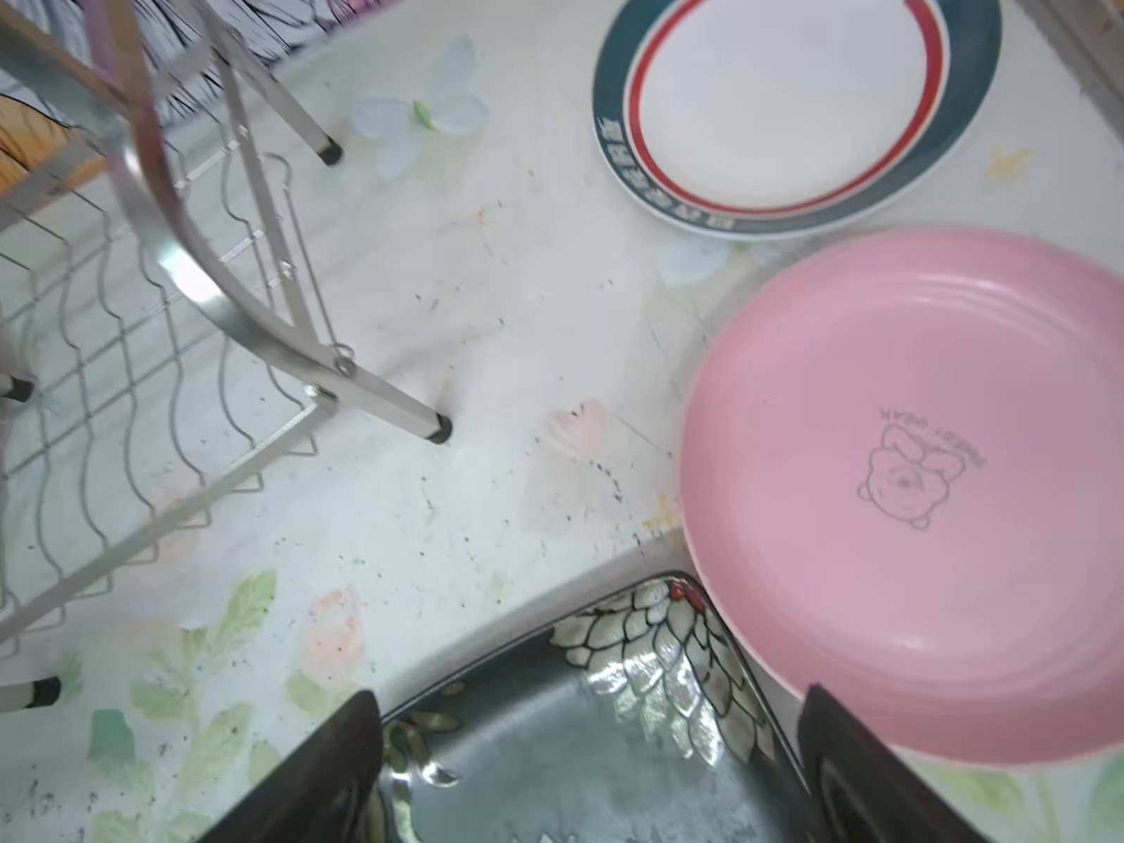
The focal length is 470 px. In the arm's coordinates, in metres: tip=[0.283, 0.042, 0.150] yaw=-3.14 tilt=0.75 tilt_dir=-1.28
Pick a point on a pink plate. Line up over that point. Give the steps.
Pink plate: at (979, 497)
Going straight down, the gripper lands at: (663, 635)
Error right in the image ≈ 0.136 m
Error up in the image ≈ 0.057 m
Image right, in the arm's axes = (cos(yaw), sin(yaw)) = (cos(-3.14), sin(-3.14)) = (-1.000, -0.002)
Image up, in the arm's axes = (-sin(yaw), cos(yaw)) = (0.002, -1.000)
Move = error right × image right + error up × image up = 0.136 × (-1.000, -0.002) + 0.057 × (0.002, -1.000) = (-0.136, -0.057) m
New position = tip + move = (0.283, 0.042) + (-0.136, -0.057) = (0.147, -0.015) m
Length of the move = √((-0.136)² + (-0.057)²) = 0.147 m
Lined up already (within 0.02 m)? 0.147 ≥ 0.02, so no
